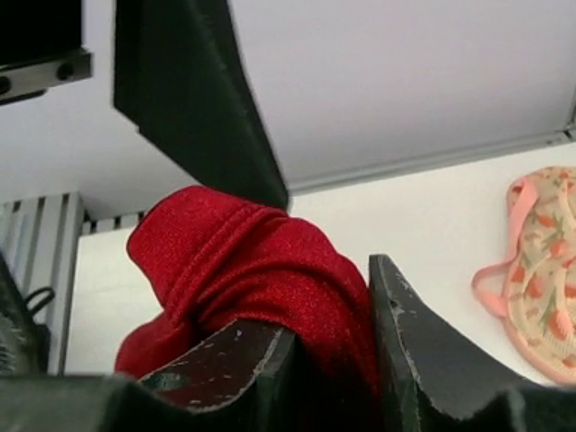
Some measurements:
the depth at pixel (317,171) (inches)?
32.9 inches
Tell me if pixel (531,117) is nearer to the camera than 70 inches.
yes
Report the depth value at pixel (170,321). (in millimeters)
118 millimeters
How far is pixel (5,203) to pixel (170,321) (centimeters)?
75.0 centimeters
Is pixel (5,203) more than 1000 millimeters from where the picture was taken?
no
